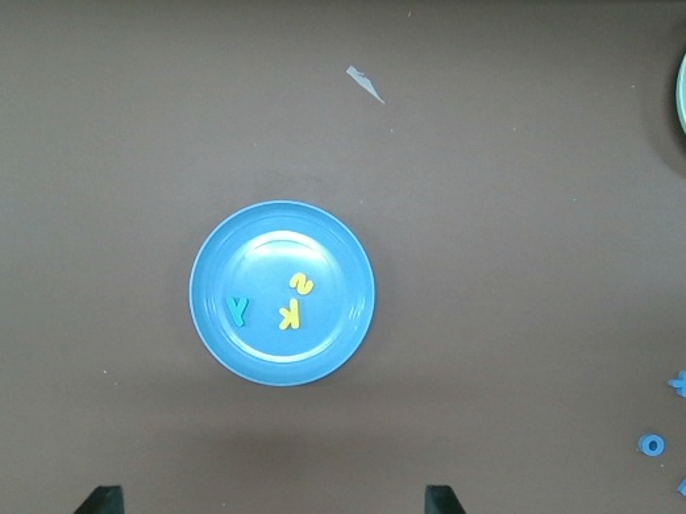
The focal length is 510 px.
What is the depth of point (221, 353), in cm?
55.3
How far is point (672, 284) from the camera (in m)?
0.569
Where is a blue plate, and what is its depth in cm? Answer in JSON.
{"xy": [282, 278], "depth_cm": 56.0}
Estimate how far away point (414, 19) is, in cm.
55.0
